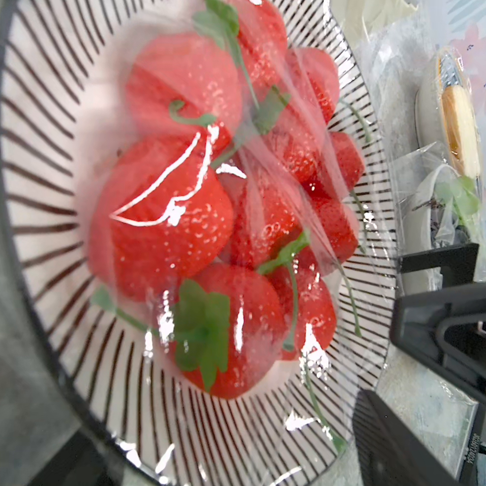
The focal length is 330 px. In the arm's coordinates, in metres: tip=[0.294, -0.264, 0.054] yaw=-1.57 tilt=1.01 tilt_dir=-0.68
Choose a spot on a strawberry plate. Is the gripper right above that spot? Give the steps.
Strawberry plate: at (131, 52)
Where the gripper would land: (227, 397)
Gap right in the picture ≈ -0.034 m
Gap up in the picture ≈ 0.101 m
Picture right, in the arm's axes = (cos(yaw), sin(yaw)) = (cos(-1.57), sin(-1.57)) = (0.001, -1.000)
Picture up, in the arm's axes = (-sin(yaw), cos(yaw)) = (1.000, 0.001)
Move = gap right × picture right + gap up × picture up = -0.034 × (0.001, -1.000) + 0.101 × (1.000, 0.001) = (0.101, 0.034) m
Goal = tip + move = (0.294, -0.264) + (0.101, 0.034) = (0.395, -0.230) m
Distance to move = √(0.101² + 0.034²) = 0.107 m
Lined up (within 0.02 m)? 0.107 ≥ 0.02, so no
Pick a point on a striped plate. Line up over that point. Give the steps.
Striped plate: at (227, 453)
Where the gripper would land: (227, 397)
Gap right in the picture ≈ 0.009 m
Gap up in the picture ≈ -0.018 m
Picture right, in the arm's axes = (cos(yaw), sin(yaw)) = (cos(-1.57), sin(-1.57)) = (0.001, -1.000)
Picture up, in the arm's axes = (-sin(yaw), cos(yaw)) = (1.000, 0.001)
Move = gap right × picture right + gap up × picture up = 0.009 × (0.001, -1.000) + (-0.018) × (1.000, 0.001) = (-0.018, -0.009) m
Goal = tip + move = (0.294, -0.264) + (-0.018, -0.009) = (0.276, -0.273) m
Distance to move = √((-0.018)² + (-0.009)²) = 0.02012 m
Lined up already (within 0.02 m)? 0.02012 ≥ 0.02, so no
